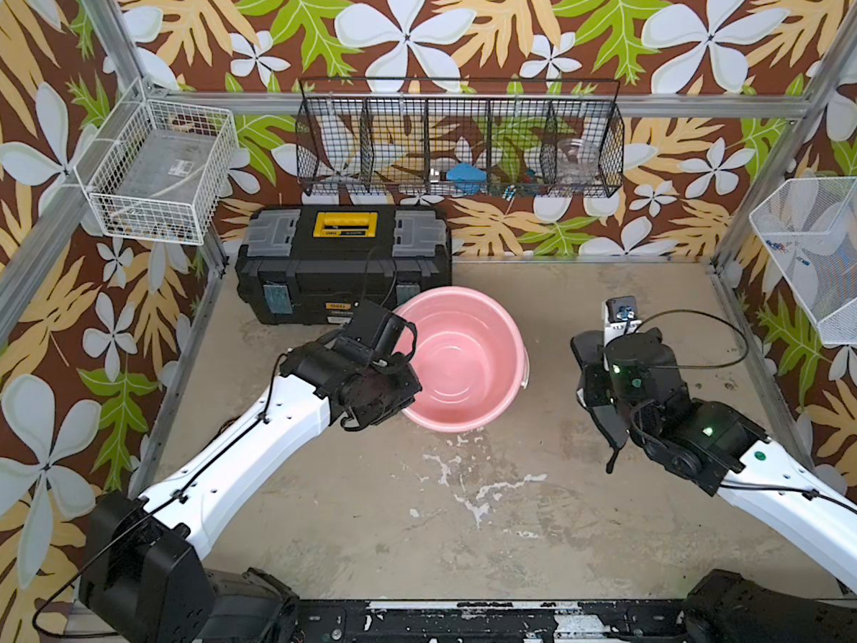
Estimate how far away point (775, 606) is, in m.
0.590
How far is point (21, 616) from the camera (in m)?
0.676
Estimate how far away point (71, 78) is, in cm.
78.0
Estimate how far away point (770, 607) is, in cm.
59.5
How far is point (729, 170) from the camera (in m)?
1.087
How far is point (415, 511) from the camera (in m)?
0.873
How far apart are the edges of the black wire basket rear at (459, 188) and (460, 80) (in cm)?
19.2
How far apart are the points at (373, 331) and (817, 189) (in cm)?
86.5
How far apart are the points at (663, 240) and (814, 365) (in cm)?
41.2
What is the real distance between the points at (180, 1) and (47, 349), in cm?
56.8
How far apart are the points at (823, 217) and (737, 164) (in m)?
0.202
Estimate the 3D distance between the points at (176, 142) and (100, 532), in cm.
74.6
